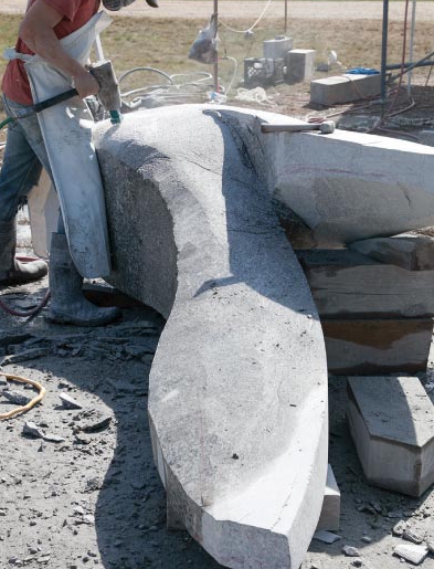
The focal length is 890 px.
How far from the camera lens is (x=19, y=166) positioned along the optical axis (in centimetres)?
472

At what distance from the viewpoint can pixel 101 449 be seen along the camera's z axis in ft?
11.1

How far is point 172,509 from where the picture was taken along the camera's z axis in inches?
112

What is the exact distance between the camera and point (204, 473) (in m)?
2.46

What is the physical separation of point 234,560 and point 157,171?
215 centimetres

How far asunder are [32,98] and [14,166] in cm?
49

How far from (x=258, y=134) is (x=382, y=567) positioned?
204 centimetres

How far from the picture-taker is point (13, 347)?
4274mm

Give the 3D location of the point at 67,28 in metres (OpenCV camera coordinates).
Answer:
(-0.70, -1.21, 4.20)

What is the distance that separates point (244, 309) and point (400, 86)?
726 centimetres

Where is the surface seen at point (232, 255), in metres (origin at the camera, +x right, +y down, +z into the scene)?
(0.06, -0.11, 3.53)

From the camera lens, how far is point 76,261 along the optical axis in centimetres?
437

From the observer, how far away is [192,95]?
9.56 metres

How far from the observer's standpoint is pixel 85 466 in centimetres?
327

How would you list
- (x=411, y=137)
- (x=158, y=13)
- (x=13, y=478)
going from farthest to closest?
(x=158, y=13)
(x=411, y=137)
(x=13, y=478)

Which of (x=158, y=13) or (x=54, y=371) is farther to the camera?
(x=158, y=13)

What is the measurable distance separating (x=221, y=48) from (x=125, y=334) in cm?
958

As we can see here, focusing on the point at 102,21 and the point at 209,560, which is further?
the point at 102,21

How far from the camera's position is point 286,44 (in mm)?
11566

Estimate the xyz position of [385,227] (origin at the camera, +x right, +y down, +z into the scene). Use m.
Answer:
(0.72, -0.25, 3.80)

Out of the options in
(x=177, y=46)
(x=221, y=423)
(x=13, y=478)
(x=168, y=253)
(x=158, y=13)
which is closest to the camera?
(x=221, y=423)

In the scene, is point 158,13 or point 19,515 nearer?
point 19,515

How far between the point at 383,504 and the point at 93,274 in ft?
6.26
